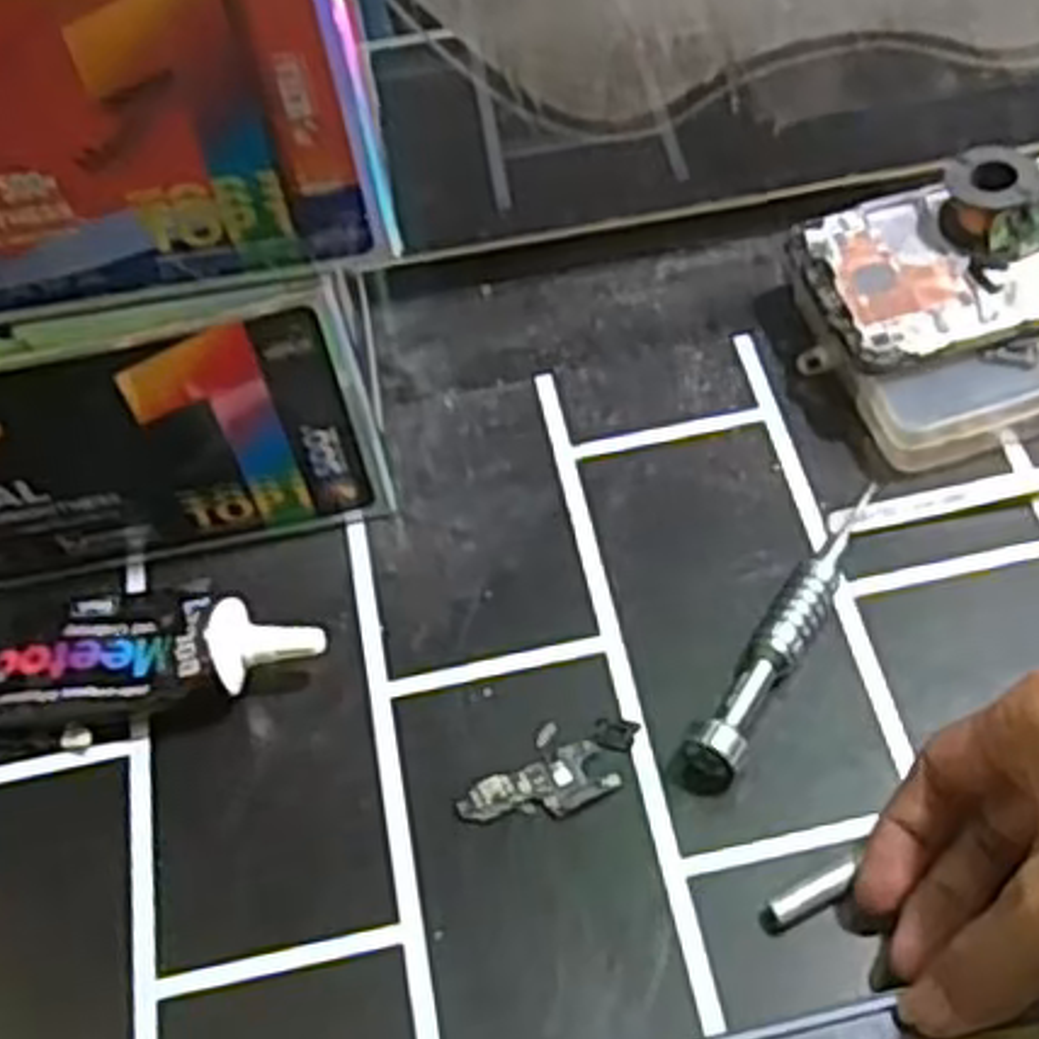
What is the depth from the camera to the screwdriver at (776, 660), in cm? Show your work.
Edge pixels: (869, 484), (691, 795)
Real span across the line of sight ≈ 10.5 cm
Span in the image = √((869 − 691)² + (795 − 484)²) = 358 px
Focal length ≈ 1380 px
Depth = focal length × real span / span in the image = 1380 × 10.5 / 358 = 40.5 cm
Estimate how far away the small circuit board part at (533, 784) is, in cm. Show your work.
Edge pixels: (463, 822), (625, 749)
Real span across the line of sight ≈ 4.9 cm
Span in the image = √((625 − 463)² + (822 − 749)²) = 178 px
Depth = focal length × real span / span in the image = 1380 × 4.9 / 178 = 38.0 cm
